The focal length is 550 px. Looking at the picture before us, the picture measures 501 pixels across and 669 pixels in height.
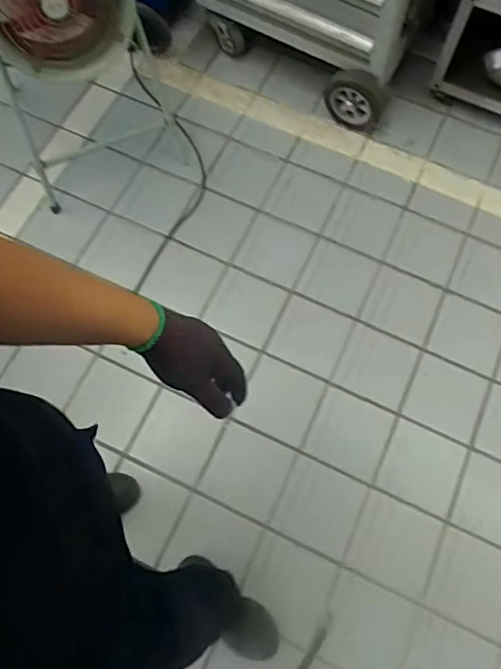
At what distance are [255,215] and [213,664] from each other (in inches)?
47.08

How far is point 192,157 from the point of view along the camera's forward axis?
1.730 metres

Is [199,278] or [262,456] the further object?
[199,278]

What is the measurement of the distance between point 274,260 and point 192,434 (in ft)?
1.812

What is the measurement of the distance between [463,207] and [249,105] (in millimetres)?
772

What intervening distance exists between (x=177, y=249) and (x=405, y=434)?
836 millimetres

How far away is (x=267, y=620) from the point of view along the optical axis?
1.266 meters

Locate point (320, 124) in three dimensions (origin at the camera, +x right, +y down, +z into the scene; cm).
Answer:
(22.6, -68.2, 175.9)

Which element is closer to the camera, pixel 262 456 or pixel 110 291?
pixel 110 291

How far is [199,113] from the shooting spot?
1.789m

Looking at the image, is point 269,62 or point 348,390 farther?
point 269,62

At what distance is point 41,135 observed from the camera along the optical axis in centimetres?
178.0

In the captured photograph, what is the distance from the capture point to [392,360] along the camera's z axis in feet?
4.857

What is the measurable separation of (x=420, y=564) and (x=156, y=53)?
1744 mm

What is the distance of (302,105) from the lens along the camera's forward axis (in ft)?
6.084

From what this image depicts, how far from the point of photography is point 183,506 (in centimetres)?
143.1

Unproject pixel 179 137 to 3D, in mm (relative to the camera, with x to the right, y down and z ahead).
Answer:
(-229, -632, 1756)

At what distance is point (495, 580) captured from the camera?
1345mm

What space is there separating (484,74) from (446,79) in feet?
0.374

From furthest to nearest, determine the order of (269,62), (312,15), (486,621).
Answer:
(269,62), (312,15), (486,621)

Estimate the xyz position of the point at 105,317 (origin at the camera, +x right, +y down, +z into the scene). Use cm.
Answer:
(-14.3, -1.8, 55.0)

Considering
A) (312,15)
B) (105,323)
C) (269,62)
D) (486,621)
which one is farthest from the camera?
(269,62)

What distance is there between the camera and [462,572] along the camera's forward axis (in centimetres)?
135.8
